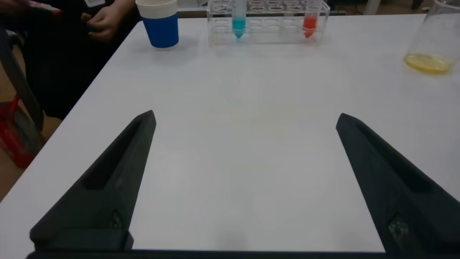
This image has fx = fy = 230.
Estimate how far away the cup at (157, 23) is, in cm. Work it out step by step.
Real size ≈ 6.2 cm
Endpoints: (144, 24), (177, 23)
Apparent size = sqrt((177 - 144)^2 + (24 - 23)^2) = 33 px
Distance = focal length * real size / apparent size = 230 * 6.2 / 33 = 43.2 cm
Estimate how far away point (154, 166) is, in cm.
27.3
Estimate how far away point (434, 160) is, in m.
0.27
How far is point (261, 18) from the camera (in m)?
0.59
